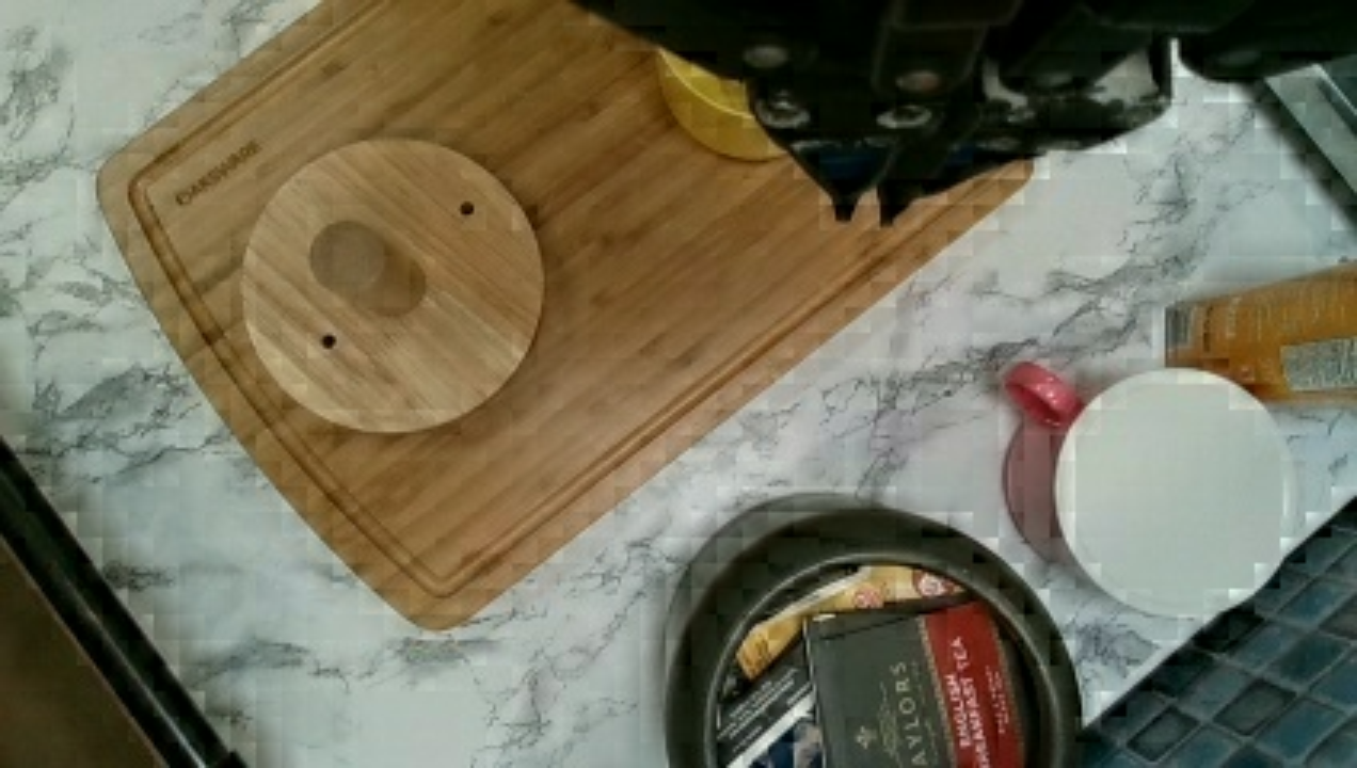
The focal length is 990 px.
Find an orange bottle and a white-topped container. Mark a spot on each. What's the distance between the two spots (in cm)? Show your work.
Orange bottle: at (1265, 328), depth ≈ 44.7 cm
White-topped container: at (1172, 488), depth ≈ 44.0 cm
Difference across the image ≈ 8.4 cm
Depth difference = 44.7 - 44.0 = 0.7 cm
Straight-line distance = √(difference across the image² + depth difference²) = √(8.4² + 0.7²) = 8.4 cm
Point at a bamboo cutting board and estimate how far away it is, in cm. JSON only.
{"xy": [641, 369], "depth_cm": 50.1}
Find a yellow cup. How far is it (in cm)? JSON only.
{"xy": [715, 113], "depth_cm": 43.9}
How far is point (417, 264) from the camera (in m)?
0.47
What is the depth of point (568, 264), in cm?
50.3
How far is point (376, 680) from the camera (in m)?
0.50
